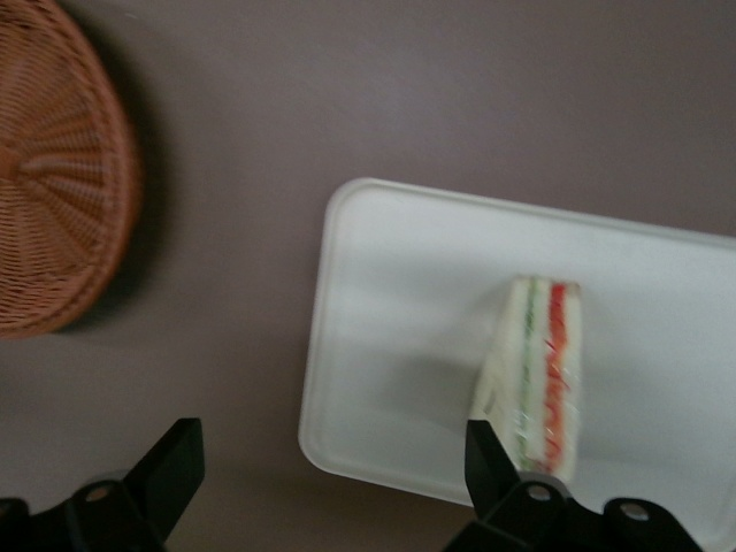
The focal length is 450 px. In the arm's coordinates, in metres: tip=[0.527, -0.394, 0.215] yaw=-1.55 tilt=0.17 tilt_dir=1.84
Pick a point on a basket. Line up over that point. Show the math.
Basket: at (52, 184)
Where the gripper would land: (396, 293)
Gap right in the picture ~ -0.293 m
Gap up in the picture ~ 0.092 m
Picture right, in the arm's axes = (cos(yaw), sin(yaw)) = (cos(-1.55), sin(-1.55)) = (0.021, -1.000)
Picture up, in the arm's axes = (-sin(yaw), cos(yaw)) = (1.000, 0.021)
Move = gap right * picture right + gap up * picture up = -0.293 * (0.021, -1.000) + 0.092 * (1.000, 0.021) = (0.086, 0.295) m
Target = tip + move = (0.527, -0.394) + (0.086, 0.295) = (0.613, -0.099) m
Distance to move = sqrt(0.086**2 + 0.295**2) = 0.307 m
Lined up to begin with (within 0.02 m)? 0.307 >= 0.02, so no
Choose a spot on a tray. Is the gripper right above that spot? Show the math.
Tray: at (391, 345)
Where the gripper would land: (396, 293)
Gap right in the picture ~ -0.005 m
Gap up in the picture ~ -0.046 m
Picture right, in the arm's axes = (cos(yaw), sin(yaw)) = (cos(-1.55), sin(-1.55)) = (0.021, -1.000)
Picture up, in the arm's axes = (-sin(yaw), cos(yaw)) = (1.000, 0.021)
Move = gap right * picture right + gap up * picture up = -0.005 * (0.021, -1.000) + (-0.046) * (1.000, 0.021) = (-0.046, 0.004) m
Target = tip + move = (0.527, -0.394) + (-0.046, 0.004) = (0.481, -0.390) m
Distance to move = sqrt((-0.046)**2 + 0.004**2) = 0.046 m
Lined up (within 0.02 m)? 0.046 >= 0.02, so no
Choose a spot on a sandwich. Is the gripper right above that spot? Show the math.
Sandwich: at (533, 374)
Where the gripper would land: (396, 293)
Gap right in the picture ~ 0.098 m
Gap up in the picture ~ -0.040 m
Picture right, in the arm's axes = (cos(yaw), sin(yaw)) = (cos(-1.55), sin(-1.55)) = (0.021, -1.000)
Picture up, in the arm's axes = (-sin(yaw), cos(yaw)) = (1.000, 0.021)
Move = gap right * picture right + gap up * picture up = 0.098 * (0.021, -1.000) + (-0.040) * (1.000, 0.021) = (-0.038, -0.099) m
Target = tip + move = (0.527, -0.394) + (-0.038, -0.099) = (0.489, -0.493) m
Distance to move = sqrt((-0.038)**2 + (-0.099)**2) = 0.106 m
Lined up (within 0.02 m)? 0.106 >= 0.02, so no
